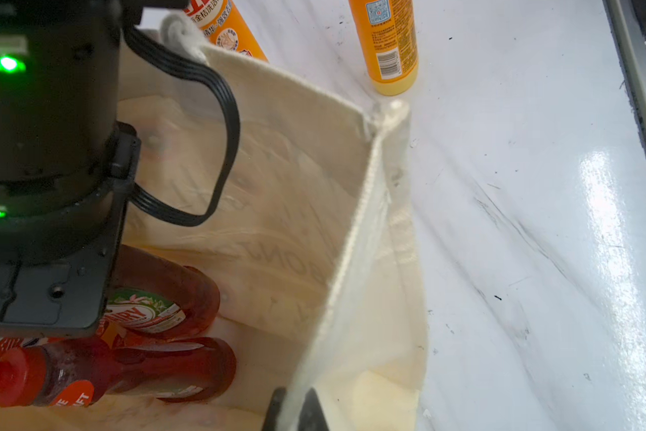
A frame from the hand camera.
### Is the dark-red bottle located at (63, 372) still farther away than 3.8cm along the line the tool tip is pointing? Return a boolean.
true

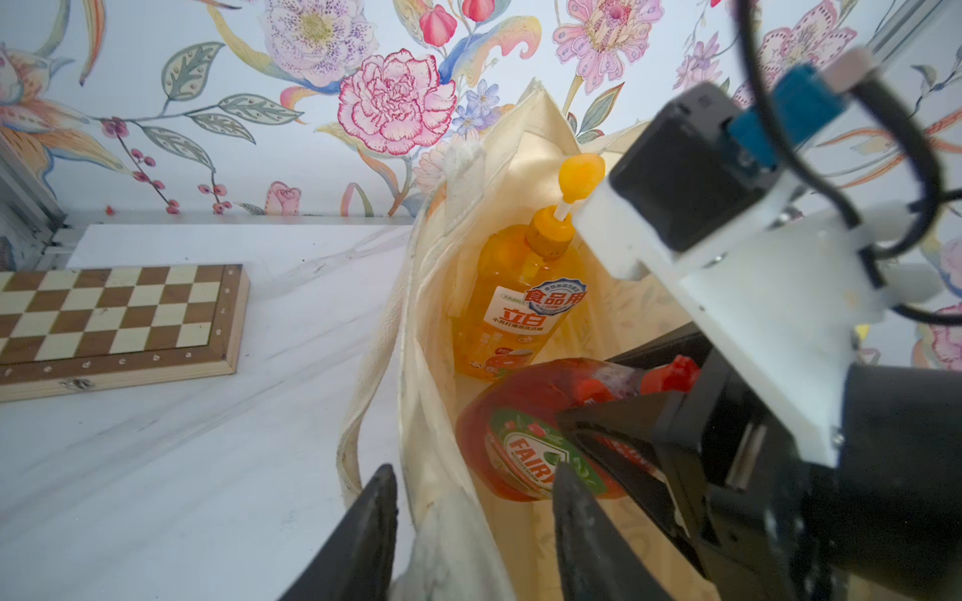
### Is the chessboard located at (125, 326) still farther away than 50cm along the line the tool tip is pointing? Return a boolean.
false

